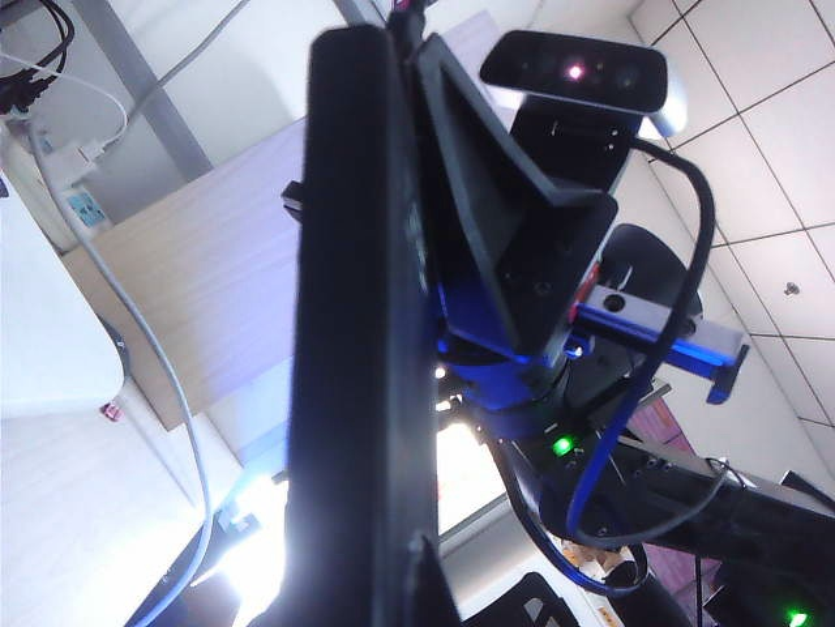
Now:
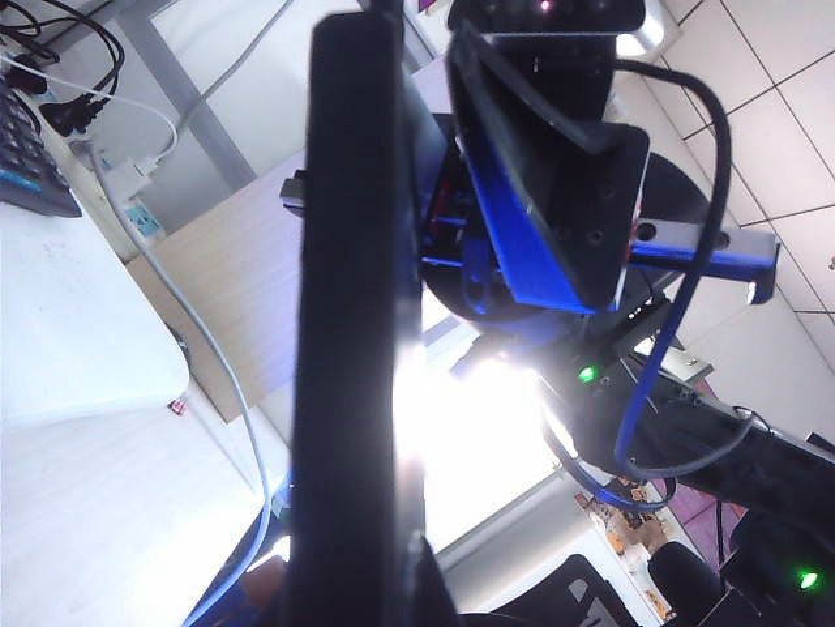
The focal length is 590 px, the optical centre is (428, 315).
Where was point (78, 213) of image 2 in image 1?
[6, 194]
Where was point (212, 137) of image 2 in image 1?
[167, 125]
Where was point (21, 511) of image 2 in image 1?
out of view
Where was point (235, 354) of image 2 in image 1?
[180, 357]
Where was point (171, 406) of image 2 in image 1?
[104, 411]
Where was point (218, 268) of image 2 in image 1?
[165, 263]
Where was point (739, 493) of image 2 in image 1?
moved
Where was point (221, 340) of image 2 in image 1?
[165, 341]
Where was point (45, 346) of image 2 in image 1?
out of view
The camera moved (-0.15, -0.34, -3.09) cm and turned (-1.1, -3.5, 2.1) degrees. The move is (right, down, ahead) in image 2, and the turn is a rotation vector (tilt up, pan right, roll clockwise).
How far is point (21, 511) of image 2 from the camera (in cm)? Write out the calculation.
In image 1: out of view, so can't triangulate
Depth: about 32.1 cm
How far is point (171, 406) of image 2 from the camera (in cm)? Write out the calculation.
In image 1: (104, 411)
Lens distortion: small
With the camera's turn undone = (104, 411) rotated by (1.1, 3.5, -2.1) degrees = (154, 407)
Disparity in x = 154 - 171 = -17 px
Pixels from centre = 154 - 428 = -274 px
Depth = (focal length * move right - pixels from centre * move ahead) / disparity = (590 * (-0.15) - (-274) * (-3.09)) / (-17) = (-88.5 - 846.66) / (-17) = -935.16 / (-17) = 55.0 cm
